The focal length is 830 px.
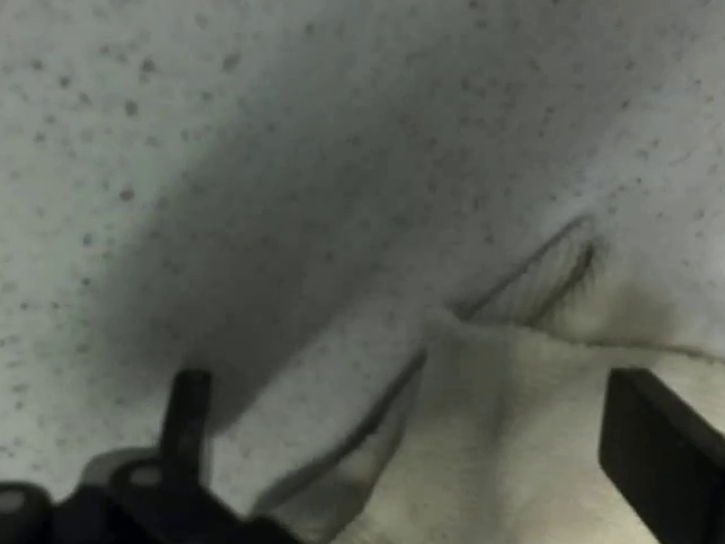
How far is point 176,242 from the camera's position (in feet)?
0.461

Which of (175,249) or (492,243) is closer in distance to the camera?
(175,249)

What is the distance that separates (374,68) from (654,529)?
0.302 ft

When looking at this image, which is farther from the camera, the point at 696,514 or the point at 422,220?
the point at 422,220

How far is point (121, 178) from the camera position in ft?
0.427

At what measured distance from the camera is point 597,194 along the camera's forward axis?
0.601ft

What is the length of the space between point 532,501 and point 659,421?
0.184 ft

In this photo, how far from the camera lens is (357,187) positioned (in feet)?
0.503

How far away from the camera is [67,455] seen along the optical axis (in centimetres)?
15.2

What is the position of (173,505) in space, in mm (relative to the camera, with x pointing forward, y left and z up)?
(108, 25, -31)

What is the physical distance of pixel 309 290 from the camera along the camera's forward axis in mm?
160

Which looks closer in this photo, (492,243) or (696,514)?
(696,514)

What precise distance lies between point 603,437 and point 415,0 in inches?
3.57

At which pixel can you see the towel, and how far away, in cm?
(514, 455), 19.3 cm

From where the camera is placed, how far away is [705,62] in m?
0.178

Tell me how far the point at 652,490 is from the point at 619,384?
21 millimetres

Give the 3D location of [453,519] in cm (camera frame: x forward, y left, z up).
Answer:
(19.0, -2.0, -5.6)

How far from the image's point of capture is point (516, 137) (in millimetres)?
165
